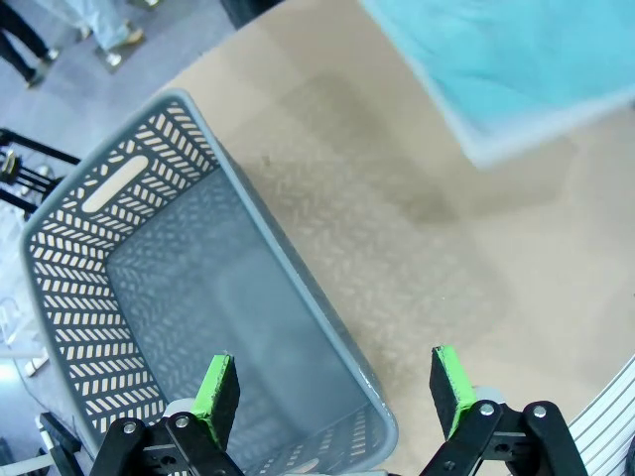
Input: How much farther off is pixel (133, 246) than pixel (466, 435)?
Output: ~29.4 centimeters.
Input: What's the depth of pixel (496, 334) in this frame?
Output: ~29.3 centimeters.
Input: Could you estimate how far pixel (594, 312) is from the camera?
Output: ~27.5 centimeters.
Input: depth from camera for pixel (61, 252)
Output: ~30.7 centimeters.
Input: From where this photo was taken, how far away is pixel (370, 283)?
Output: ~32.4 centimeters.
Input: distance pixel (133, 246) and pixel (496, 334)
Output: ~38.5 centimeters.
